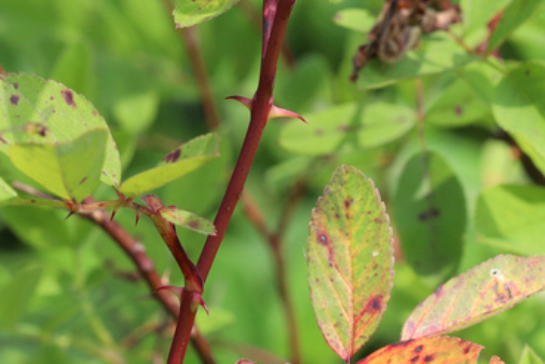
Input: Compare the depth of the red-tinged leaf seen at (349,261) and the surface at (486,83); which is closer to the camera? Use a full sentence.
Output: Depth-wise, of the red-tinged leaf seen at (349,261) and the surface at (486,83), the nearer is the red-tinged leaf seen at (349,261).
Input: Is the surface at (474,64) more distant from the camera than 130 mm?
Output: yes
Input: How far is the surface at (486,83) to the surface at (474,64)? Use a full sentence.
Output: A string stretched from the surface at (486,83) to the surface at (474,64) would measure 7 mm.
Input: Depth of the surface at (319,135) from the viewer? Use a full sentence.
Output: Looking through the camera, the surface at (319,135) is about 334 mm away.
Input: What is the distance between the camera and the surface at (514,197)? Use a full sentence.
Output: Looking through the camera, the surface at (514,197) is about 307 mm away.
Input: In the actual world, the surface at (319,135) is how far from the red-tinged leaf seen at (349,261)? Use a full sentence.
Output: The surface at (319,135) and the red-tinged leaf seen at (349,261) are 103 mm apart.
